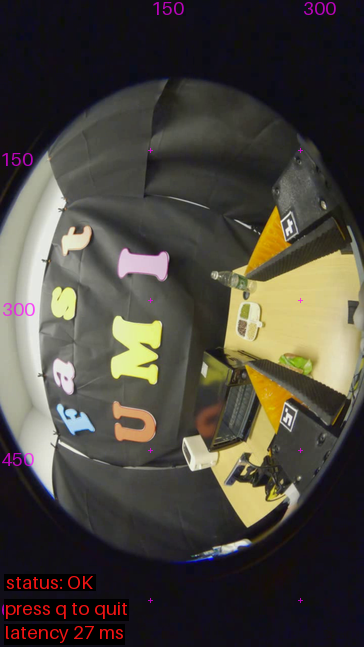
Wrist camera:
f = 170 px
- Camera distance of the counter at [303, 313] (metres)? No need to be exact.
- about 0.35 meters
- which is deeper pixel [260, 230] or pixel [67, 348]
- pixel [260, 230]
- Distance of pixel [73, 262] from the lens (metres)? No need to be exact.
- about 0.66 meters
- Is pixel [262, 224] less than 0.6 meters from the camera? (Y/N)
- N
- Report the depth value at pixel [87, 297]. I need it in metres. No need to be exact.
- about 0.70 meters
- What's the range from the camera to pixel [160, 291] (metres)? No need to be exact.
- about 0.79 meters
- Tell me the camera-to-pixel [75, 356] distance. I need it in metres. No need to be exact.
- about 0.69 meters
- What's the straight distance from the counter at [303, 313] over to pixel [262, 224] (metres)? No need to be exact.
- about 0.78 meters
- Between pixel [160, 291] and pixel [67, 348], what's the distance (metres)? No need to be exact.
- about 0.70 meters
